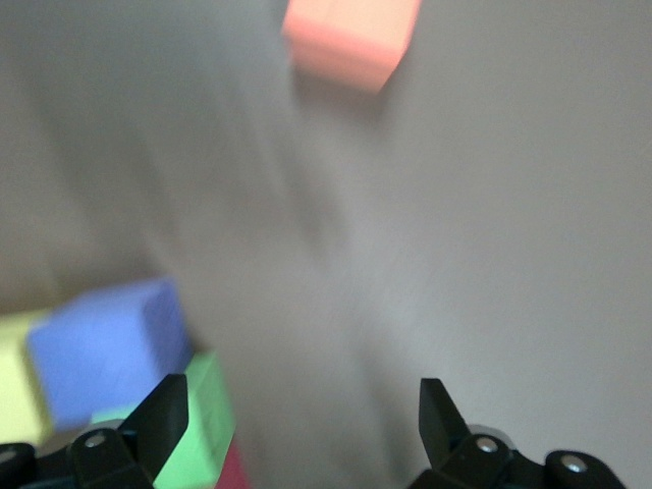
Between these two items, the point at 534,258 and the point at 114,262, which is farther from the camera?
the point at 534,258

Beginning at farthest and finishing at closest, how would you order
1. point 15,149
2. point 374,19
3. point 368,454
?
point 368,454, point 15,149, point 374,19

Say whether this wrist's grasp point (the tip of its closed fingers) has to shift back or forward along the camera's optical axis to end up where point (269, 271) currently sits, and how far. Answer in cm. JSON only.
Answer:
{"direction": "forward", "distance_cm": 11.0}

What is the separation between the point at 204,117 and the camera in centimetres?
25.4

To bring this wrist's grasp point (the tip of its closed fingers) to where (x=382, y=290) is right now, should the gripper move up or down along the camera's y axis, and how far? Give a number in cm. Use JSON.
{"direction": "up", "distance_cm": 3.2}

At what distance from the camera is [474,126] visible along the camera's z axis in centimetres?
26.8

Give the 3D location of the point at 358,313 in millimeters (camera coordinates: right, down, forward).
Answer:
(21, 46, 284)

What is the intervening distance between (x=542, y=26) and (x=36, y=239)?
1.195 feet

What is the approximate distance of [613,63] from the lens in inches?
10.54

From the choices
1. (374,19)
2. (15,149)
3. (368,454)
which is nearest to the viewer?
(374,19)

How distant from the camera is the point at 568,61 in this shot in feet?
0.871

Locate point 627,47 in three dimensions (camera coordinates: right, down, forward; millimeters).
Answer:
(202, -137, 267)

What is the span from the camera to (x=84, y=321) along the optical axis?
21.4cm

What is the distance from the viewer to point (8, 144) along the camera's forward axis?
9.74 inches

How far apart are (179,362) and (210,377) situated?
0.024 m

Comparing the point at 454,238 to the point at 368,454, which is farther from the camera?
the point at 368,454

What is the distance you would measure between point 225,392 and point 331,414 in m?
0.080

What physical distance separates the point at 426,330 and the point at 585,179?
15.7cm

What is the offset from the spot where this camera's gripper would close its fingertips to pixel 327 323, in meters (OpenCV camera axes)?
(0.009, -0.009, 0.119)

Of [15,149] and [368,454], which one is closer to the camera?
[15,149]

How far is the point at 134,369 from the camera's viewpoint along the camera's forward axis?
0.216 m

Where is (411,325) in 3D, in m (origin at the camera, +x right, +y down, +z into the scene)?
(0.060, 0.056, 0.288)

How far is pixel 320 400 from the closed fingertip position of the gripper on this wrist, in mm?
139

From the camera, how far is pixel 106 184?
0.840ft

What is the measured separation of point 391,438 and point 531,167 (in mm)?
226

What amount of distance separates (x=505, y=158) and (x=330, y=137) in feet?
0.403

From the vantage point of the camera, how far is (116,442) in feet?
0.341
